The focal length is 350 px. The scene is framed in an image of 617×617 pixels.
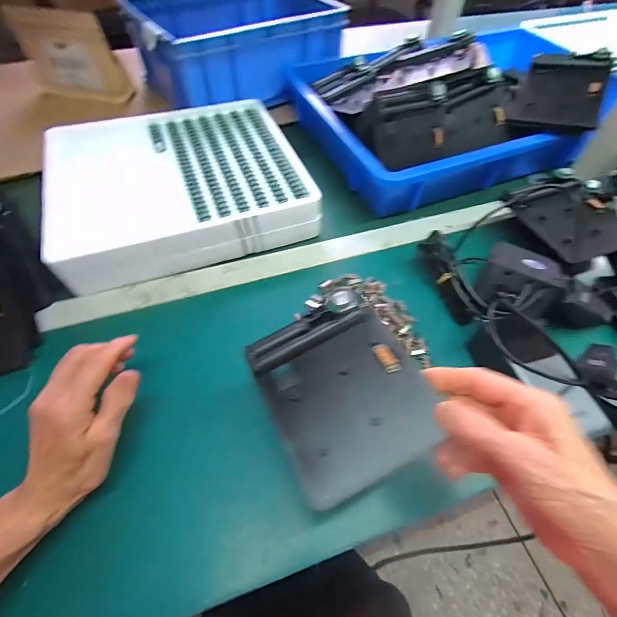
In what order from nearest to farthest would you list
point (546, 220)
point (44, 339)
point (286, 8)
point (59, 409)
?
point (59, 409) < point (44, 339) < point (546, 220) < point (286, 8)

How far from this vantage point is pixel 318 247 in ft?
1.553

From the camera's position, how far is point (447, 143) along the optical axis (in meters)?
0.522

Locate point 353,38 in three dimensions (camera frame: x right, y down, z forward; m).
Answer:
(0.148, -0.873, 1.164)

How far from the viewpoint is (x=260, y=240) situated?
17.89 inches

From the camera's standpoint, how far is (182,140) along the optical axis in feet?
1.770

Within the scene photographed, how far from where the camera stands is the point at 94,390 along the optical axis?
0.275m

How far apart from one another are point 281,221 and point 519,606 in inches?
42.15

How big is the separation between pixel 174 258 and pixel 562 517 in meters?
0.414

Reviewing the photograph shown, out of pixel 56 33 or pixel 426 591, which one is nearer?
pixel 56 33

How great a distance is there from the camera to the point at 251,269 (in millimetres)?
448

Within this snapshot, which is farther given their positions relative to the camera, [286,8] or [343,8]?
[286,8]

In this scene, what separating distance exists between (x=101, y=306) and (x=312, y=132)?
43.8cm

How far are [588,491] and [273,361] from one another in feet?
0.651

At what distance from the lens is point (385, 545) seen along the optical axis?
41.1 cm

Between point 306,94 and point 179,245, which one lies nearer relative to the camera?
point 179,245

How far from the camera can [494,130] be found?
0.530 m

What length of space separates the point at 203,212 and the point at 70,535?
13.74 inches

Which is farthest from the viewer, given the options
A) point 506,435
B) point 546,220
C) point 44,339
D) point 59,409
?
point 546,220

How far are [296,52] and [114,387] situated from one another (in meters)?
0.656

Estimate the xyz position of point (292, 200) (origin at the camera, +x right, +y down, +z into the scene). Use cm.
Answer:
(-2.0, -13.9, 45.8)

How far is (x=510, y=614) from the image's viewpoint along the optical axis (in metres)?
0.796

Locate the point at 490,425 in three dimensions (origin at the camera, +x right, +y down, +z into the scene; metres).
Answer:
(0.108, 0.070, 0.201)
